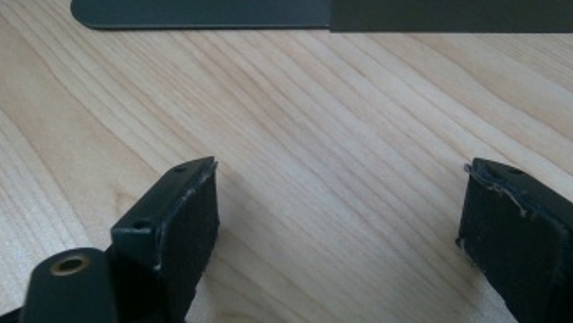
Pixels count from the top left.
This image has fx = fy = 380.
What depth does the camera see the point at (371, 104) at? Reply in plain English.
It's about 12.7 cm away.
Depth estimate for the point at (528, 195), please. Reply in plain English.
Roughly 7.1 cm from the viewpoint.
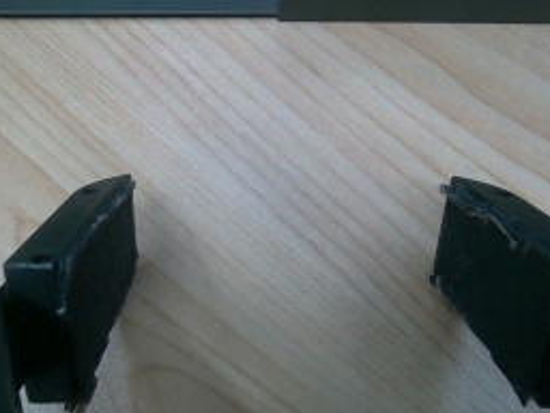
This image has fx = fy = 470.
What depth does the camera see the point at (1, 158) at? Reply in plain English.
It's about 11.5 cm away.
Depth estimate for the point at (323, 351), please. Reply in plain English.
Roughly 10.0 cm from the viewpoint.
